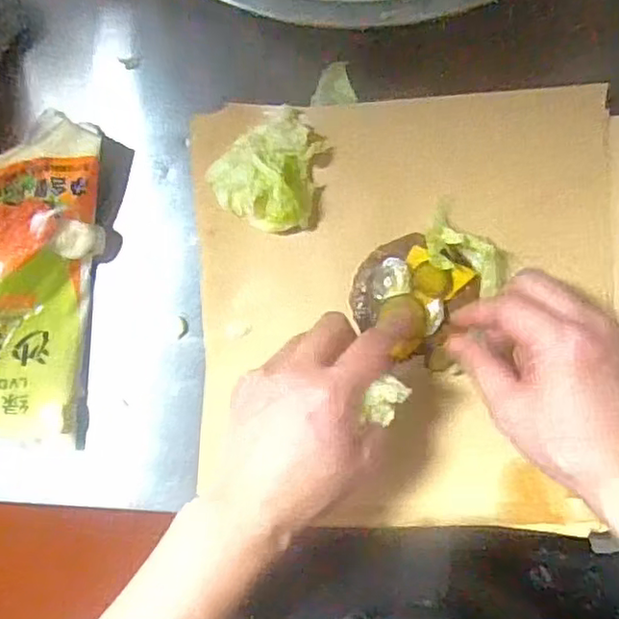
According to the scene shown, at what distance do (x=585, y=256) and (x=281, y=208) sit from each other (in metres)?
0.221

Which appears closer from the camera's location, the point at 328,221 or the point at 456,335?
the point at 456,335

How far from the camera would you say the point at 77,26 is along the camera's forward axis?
757mm

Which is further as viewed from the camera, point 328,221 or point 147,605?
point 328,221

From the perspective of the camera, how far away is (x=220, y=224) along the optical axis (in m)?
0.483

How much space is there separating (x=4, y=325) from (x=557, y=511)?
43.5 centimetres

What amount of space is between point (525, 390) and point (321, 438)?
12.0 cm

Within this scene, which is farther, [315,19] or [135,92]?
[135,92]

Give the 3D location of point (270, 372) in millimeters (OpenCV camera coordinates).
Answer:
(-24, 39, 395)

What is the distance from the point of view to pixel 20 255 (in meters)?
0.457

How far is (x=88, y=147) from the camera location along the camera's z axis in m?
0.468

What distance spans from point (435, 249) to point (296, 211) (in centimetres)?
10.1

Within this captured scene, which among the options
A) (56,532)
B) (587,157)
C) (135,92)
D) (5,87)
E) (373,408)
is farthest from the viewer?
(56,532)

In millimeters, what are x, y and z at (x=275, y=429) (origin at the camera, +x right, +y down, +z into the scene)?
(-21, 72, 384)

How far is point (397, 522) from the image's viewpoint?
18.77 inches

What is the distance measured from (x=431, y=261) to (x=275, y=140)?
0.455 feet

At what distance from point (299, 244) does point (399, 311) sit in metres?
0.099

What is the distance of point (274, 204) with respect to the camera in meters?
0.448

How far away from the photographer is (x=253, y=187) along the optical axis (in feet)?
1.458

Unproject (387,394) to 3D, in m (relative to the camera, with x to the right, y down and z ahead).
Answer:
(0.048, 0.052, 0.389)

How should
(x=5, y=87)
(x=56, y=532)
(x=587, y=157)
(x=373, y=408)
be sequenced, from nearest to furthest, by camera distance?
(x=373, y=408)
(x=587, y=157)
(x=5, y=87)
(x=56, y=532)

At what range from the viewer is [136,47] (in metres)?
0.801

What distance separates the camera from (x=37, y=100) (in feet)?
2.446
